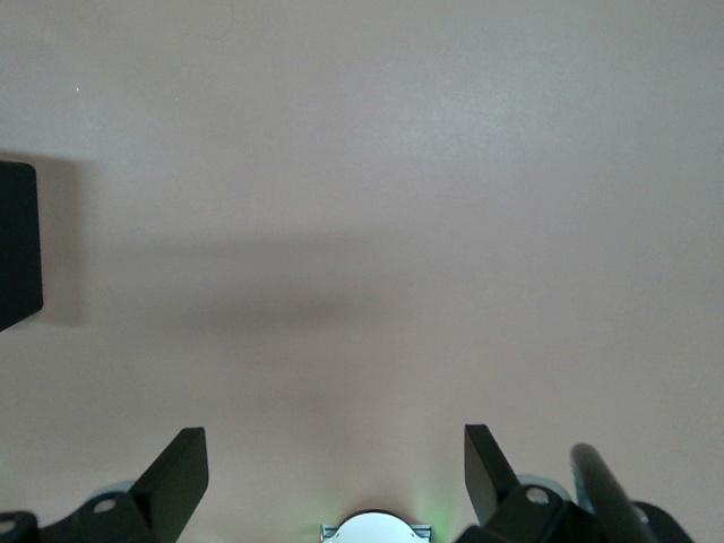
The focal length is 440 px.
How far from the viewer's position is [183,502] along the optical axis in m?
0.130

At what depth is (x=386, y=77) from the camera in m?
0.576

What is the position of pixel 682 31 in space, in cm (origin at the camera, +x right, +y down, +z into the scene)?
(39.9, -30.4, 54.6)

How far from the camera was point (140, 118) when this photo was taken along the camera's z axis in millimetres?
604

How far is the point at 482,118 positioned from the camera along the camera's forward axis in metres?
0.582

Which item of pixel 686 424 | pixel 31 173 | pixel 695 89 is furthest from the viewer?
pixel 686 424

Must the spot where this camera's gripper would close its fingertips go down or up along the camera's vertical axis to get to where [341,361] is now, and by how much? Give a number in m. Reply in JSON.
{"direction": "down", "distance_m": 0.076}

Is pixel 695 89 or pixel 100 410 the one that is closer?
pixel 695 89

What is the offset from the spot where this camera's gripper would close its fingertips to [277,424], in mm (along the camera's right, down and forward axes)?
(-130, 186, 544)

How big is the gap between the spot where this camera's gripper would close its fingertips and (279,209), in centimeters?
49.7

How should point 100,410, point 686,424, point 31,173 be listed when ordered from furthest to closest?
point 100,410 > point 686,424 > point 31,173

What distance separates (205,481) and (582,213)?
59.8 cm

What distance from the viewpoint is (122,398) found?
2.334 feet

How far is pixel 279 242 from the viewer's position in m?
0.636

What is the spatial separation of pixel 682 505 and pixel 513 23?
0.783 metres

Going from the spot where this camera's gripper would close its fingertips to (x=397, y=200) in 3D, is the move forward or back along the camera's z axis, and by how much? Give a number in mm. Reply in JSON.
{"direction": "forward", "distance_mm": 450}

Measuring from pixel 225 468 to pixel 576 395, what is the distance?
0.581 metres

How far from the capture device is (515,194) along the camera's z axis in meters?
0.603

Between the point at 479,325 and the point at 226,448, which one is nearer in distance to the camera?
the point at 479,325

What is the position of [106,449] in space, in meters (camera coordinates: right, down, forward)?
(-0.438, 0.300, 0.736)

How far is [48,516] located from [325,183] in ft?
2.540

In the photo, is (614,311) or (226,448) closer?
(614,311)

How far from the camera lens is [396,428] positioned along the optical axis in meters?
0.699

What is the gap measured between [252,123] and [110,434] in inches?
22.27

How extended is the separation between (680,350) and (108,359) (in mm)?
882

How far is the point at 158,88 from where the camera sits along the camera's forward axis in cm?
59.4

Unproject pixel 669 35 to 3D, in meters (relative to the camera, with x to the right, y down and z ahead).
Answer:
(0.384, -0.300, 0.548)
